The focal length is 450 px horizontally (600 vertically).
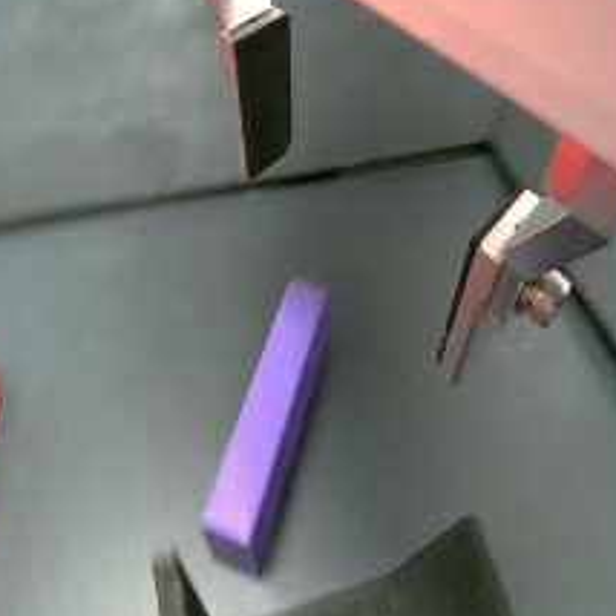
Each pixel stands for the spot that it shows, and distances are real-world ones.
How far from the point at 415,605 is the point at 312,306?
0.353 feet

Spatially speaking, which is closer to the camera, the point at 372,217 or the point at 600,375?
the point at 600,375

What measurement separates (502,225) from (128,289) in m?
0.221

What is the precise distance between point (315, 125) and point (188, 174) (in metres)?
0.088

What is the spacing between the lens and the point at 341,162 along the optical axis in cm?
31.6

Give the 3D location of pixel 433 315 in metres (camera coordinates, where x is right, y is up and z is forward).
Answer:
(0.072, -0.003, 0.258)

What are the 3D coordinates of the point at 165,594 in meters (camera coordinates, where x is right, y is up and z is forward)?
(-0.038, -0.057, 0.117)

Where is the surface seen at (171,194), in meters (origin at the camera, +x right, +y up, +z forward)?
(-0.090, 0.056, 0.303)

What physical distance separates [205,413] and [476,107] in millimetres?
250

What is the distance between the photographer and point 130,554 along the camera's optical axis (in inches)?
7.53

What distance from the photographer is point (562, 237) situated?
3.82 inches

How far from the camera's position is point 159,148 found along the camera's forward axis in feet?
0.978

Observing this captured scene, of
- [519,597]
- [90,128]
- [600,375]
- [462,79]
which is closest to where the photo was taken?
[519,597]

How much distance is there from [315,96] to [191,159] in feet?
0.291

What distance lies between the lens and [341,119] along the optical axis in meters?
0.313

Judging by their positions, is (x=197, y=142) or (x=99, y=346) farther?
(x=197, y=142)

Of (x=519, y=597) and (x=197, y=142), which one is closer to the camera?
(x=519, y=597)

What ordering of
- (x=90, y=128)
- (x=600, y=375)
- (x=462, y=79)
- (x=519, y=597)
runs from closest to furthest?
(x=519, y=597)
(x=600, y=375)
(x=90, y=128)
(x=462, y=79)

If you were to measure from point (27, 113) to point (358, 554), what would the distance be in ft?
0.902

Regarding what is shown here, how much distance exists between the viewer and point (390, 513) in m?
0.199

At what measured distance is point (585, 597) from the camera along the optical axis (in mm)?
180

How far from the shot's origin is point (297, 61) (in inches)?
11.97

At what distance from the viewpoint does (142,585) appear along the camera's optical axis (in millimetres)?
185
